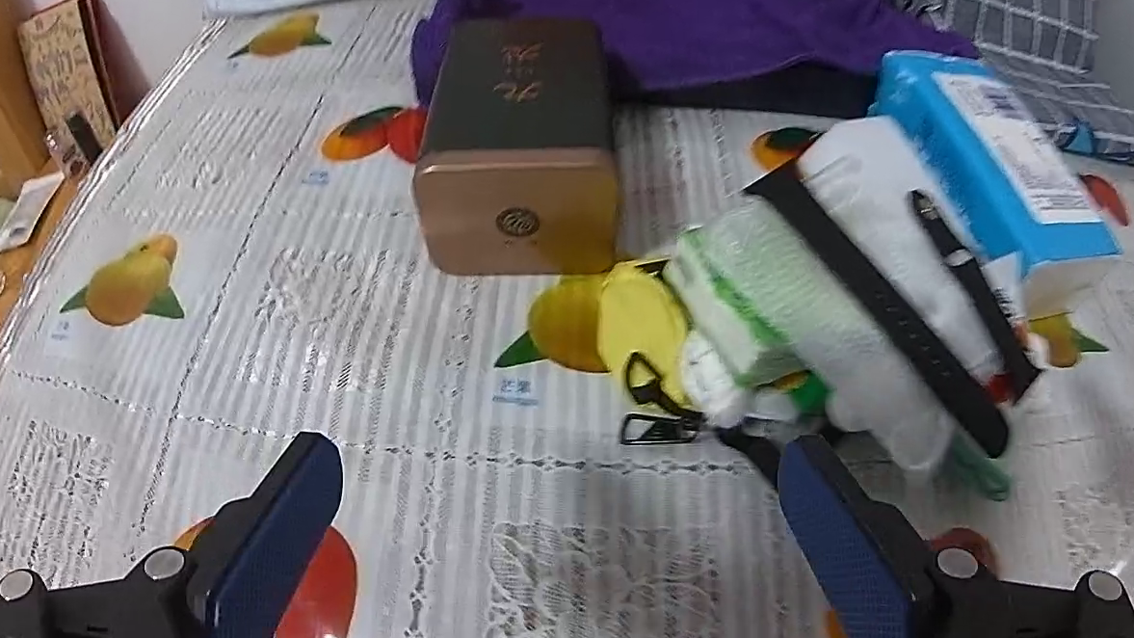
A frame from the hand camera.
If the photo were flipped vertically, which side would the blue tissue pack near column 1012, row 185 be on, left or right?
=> Right.
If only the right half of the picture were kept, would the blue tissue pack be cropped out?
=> No.
